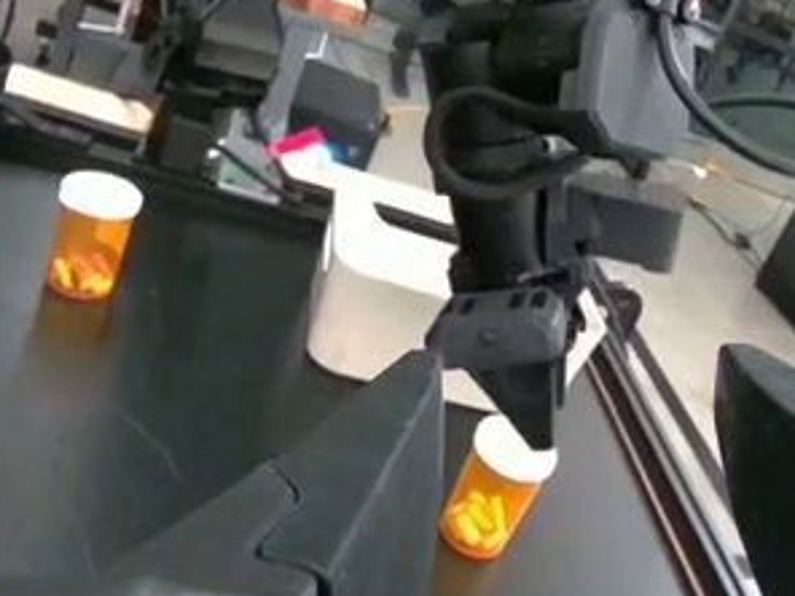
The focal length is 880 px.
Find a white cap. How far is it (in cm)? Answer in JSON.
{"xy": [506, 452], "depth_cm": 46.2}
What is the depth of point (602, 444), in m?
0.63
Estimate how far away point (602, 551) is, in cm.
52.4
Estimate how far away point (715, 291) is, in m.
3.70
